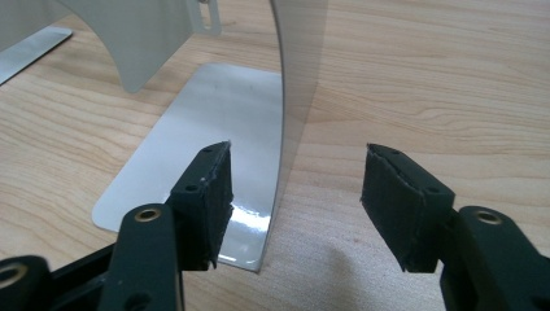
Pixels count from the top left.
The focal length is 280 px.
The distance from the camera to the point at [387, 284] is 4.4 inches.
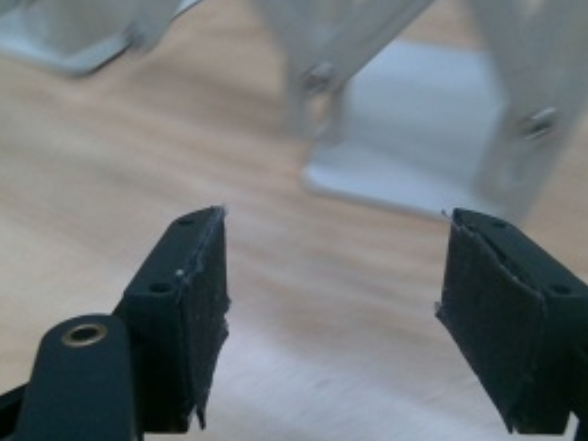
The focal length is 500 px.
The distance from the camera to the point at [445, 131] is 9.5 inches.
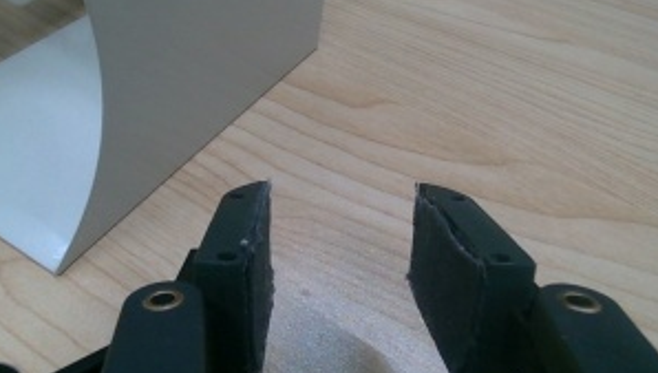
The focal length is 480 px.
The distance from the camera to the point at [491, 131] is 7.2 inches.
